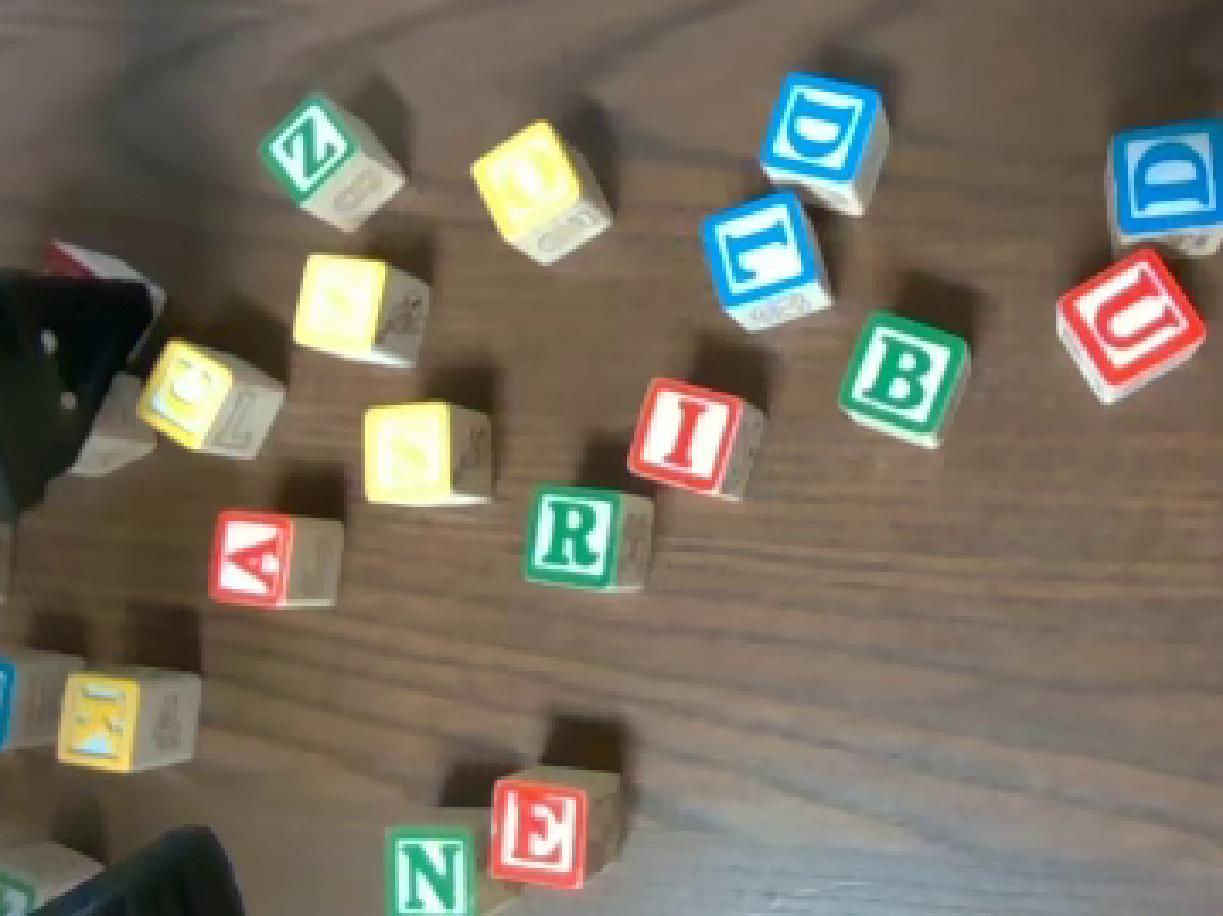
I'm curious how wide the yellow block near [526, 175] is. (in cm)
3.1 cm
